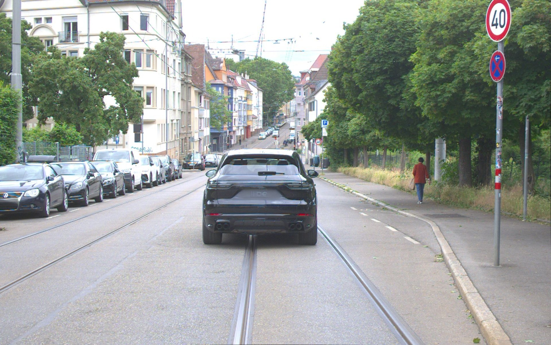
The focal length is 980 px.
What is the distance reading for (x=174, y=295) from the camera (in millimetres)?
11103

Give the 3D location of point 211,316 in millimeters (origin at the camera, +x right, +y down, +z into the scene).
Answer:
(-617, 1444, 9715)

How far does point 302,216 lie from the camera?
52.6 ft

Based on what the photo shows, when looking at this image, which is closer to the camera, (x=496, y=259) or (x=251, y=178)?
(x=496, y=259)

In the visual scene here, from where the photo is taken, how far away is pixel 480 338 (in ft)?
28.5

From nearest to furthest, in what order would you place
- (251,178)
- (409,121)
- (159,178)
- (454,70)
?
1. (251,178)
2. (454,70)
3. (409,121)
4. (159,178)

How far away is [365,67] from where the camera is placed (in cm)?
3066

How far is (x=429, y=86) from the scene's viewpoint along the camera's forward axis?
24784mm

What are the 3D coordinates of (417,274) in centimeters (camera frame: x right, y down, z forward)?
(195, 143, 1340)

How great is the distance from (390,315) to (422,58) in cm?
1685

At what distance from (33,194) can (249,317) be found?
1602 cm

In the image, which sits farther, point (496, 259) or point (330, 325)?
point (496, 259)

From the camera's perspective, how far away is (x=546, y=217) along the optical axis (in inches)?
930

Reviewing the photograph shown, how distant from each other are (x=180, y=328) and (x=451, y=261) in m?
7.04

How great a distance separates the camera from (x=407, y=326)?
30.1 feet

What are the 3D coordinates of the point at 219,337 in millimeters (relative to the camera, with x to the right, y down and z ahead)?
(-474, 1469, 8619)

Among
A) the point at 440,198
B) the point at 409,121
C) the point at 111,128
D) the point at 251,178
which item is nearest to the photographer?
the point at 251,178

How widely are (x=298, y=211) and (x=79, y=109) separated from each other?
45609mm

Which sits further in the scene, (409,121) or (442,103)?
(409,121)

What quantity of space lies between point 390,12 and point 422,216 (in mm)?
7396

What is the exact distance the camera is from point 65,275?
13.1m

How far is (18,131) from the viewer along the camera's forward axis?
36.5m

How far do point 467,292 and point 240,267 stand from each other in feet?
12.1
